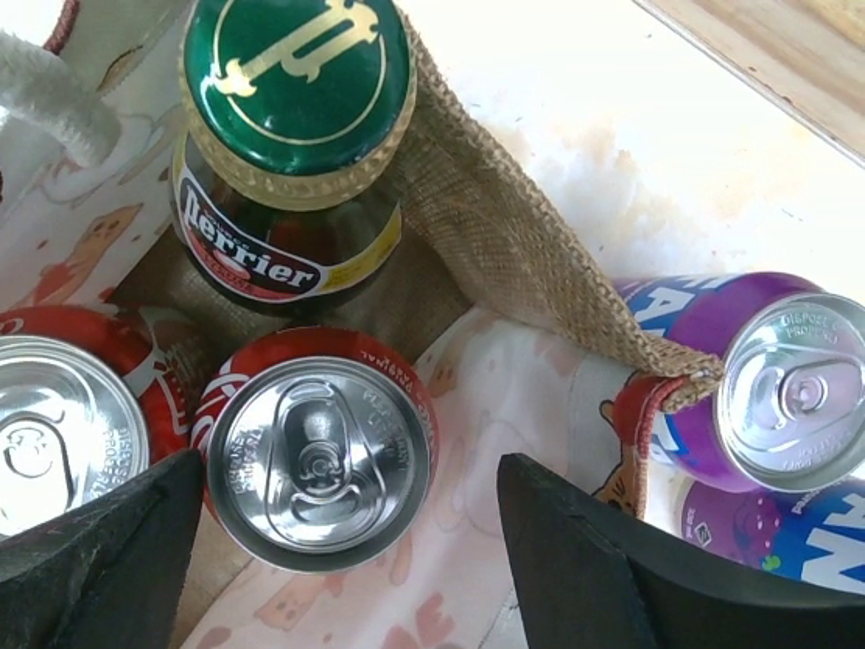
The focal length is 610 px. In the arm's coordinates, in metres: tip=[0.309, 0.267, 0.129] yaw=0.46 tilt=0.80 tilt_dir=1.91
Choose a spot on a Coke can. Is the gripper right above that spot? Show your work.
Coke can: pixel (313, 435)
Spot straight below the gripper: (351, 461)
Offset right in the image ≈ -0.010 m
Offset up in the image ≈ 0.007 m
Image right, in the arm's axes = (cos(yaw), sin(yaw)) = (cos(0.46), sin(0.46)) = (0.896, 0.444)
Image up, in the arm's axes = (-sin(yaw), cos(yaw)) = (-0.444, 0.896)
Move = offset right × image right + offset up × image up = -0.010 × (0.896, 0.444) + 0.007 × (-0.444, 0.896) = (-0.012, 0.002) m
Target = tip + move = (0.309, 0.267) + (-0.012, 0.002) = (0.297, 0.269) m
Distance to move = √((-0.012)² + 0.002²) = 0.012 m
Lined up (within 0.02 m)? 0.012 < 0.02, so yes
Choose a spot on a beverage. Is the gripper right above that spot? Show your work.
Beverage: pixel (783, 420)
Spot straight below the gripper: (351, 461)
Offset right in the image ≈ 0.117 m
Offset up in the image ≈ 0.008 m
Image right, in the arm's axes = (cos(yaw), sin(yaw)) = (cos(0.46), sin(0.46)) = (0.896, 0.444)
Image up, in the arm's axes = (-sin(yaw), cos(yaw)) = (-0.444, 0.896)
Move = offset right × image right + offset up × image up = 0.117 × (0.896, 0.444) + 0.008 × (-0.444, 0.896) = (0.101, 0.059) m
Target = tip + move = (0.309, 0.267) + (0.101, 0.059) = (0.410, 0.326) m
Distance to move = √(0.101² + 0.059²) = 0.117 m
Lined up (within 0.02 m)? 0.117 ≥ 0.02, so no
